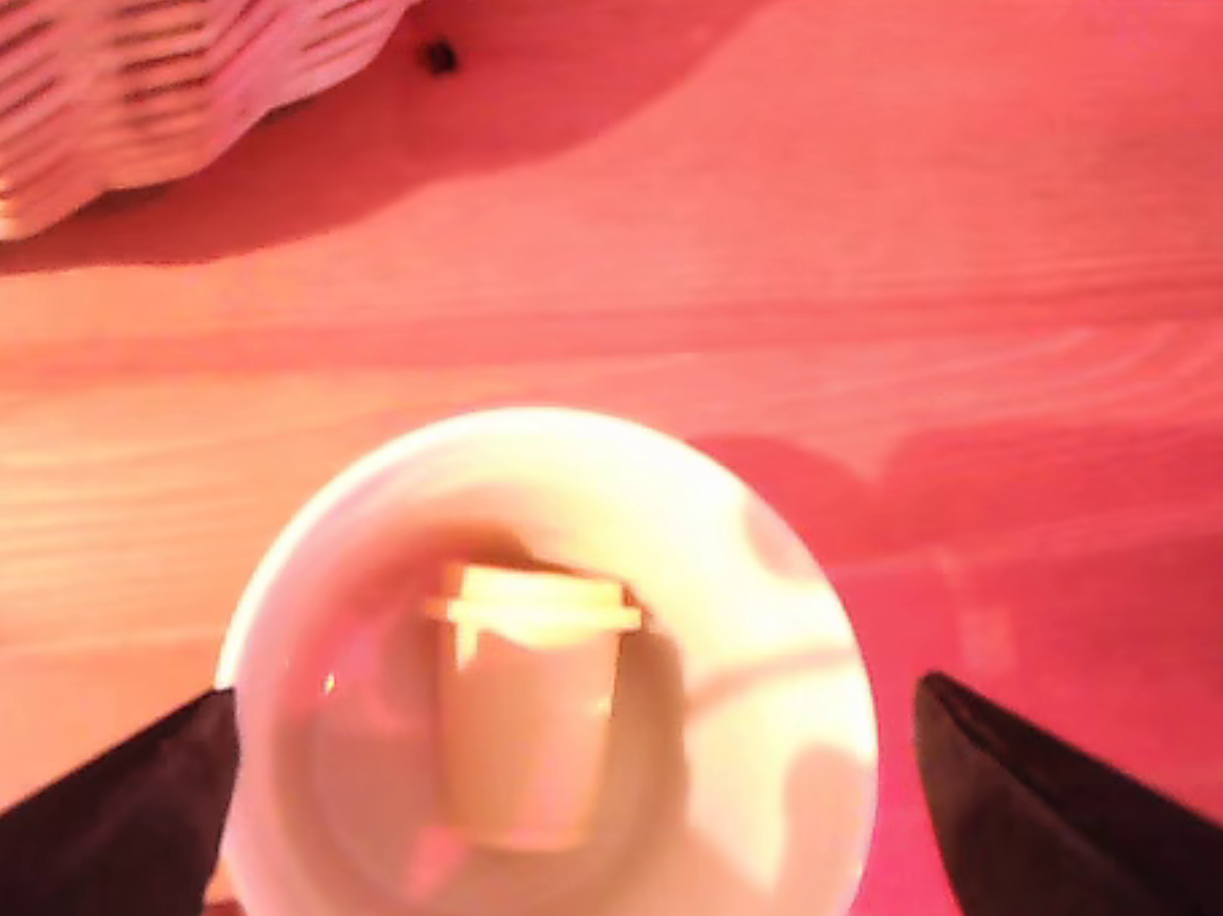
need width of the cream-beige coffee capsule
Answer in cm. Answer in a sentence.
Answer:
The estimated width of the cream-beige coffee capsule is 2.7 cm.
how far is the coffee cup at (x=728, y=575) from the cream-beige coffee capsule at (x=526, y=712) in real life
Answer in cm. Answer in a sentence.
Answer:
A straight line from the cream-beige coffee capsule to the coffee cup would be 4.0 cm long.
Measure longest side of the cream-beige coffee capsule. Answer in cm. Answer in a sentence.
Answer:
In the real world, the longest dimension of the cream-beige coffee capsule is about 4.2 cm.
